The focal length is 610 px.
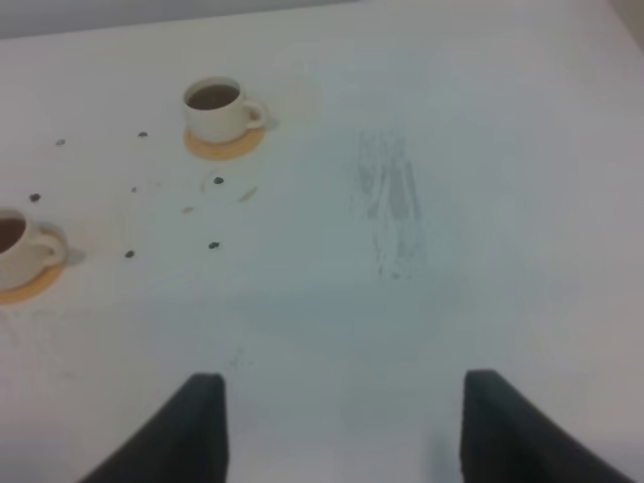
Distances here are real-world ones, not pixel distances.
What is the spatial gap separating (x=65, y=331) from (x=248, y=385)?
0.142 meters

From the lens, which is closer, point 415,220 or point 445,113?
point 415,220

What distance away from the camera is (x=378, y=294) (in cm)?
43.3

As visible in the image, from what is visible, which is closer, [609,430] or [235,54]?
[609,430]

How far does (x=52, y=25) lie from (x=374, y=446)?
62.8 cm

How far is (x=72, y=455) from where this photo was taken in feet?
1.232

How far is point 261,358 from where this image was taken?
40.8cm

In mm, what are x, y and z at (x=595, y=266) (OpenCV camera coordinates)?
(190, 16, 434)

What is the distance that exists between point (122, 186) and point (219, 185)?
85 millimetres

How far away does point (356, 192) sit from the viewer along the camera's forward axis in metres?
0.502

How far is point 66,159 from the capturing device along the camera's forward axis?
21.99 inches

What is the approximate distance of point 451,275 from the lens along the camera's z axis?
1.442 feet

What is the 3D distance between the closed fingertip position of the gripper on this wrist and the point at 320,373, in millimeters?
281

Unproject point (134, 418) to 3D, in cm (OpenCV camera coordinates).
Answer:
(-11.9, 11.0, 38.8)

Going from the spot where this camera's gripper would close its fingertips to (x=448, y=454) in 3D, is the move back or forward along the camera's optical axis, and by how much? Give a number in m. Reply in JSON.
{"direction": "forward", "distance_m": 0.235}

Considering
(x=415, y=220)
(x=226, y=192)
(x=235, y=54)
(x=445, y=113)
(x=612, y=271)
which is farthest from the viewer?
(x=235, y=54)

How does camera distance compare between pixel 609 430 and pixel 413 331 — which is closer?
pixel 609 430

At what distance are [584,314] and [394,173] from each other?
0.610ft

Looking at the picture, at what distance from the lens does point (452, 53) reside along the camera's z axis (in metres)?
0.616

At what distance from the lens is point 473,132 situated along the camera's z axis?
1.764ft

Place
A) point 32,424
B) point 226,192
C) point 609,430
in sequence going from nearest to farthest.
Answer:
point 609,430 < point 32,424 < point 226,192

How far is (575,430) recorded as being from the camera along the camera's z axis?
1.178ft

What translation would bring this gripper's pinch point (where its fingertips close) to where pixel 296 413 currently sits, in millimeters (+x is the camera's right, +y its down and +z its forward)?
(-20, 75, 260)

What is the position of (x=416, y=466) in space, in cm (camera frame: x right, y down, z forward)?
(5.2, 12.7, 35.2)

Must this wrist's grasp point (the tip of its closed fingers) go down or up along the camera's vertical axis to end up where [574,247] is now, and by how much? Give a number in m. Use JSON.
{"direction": "up", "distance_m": 0.027}

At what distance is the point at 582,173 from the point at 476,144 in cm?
8.8

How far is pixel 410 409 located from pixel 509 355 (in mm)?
75
